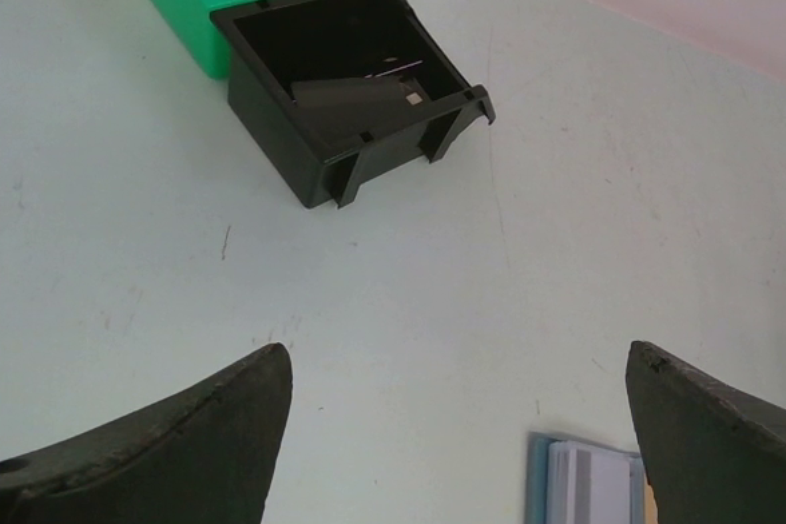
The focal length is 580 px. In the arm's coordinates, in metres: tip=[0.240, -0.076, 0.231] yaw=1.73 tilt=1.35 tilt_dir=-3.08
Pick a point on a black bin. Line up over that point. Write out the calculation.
Black bin: at (353, 99)
Spot straight below the gripper: (318, 473)
Error right in the picture ~ -0.009 m, ignoring height (the point only appears right of the landing spot because of the viewpoint)
Error up in the picture ~ 0.249 m
Picture right, in the arm's axes = (cos(yaw), sin(yaw)) = (cos(1.73), sin(1.73)) = (-0.159, 0.987)
Picture up, in the arm's axes = (-sin(yaw), cos(yaw)) = (-0.987, -0.159)
Move = error right * picture right + error up * picture up = -0.009 * (-0.159, 0.987) + 0.249 * (-0.987, -0.159) = (-0.244, -0.048) m
New position = tip + move = (0.240, -0.076) + (-0.244, -0.048) = (-0.004, -0.124) m
Distance to move = sqrt((-0.244)**2 + (-0.048)**2) = 0.249 m
Already lined up (within 0.02 m)? 0.249 >= 0.02, so no
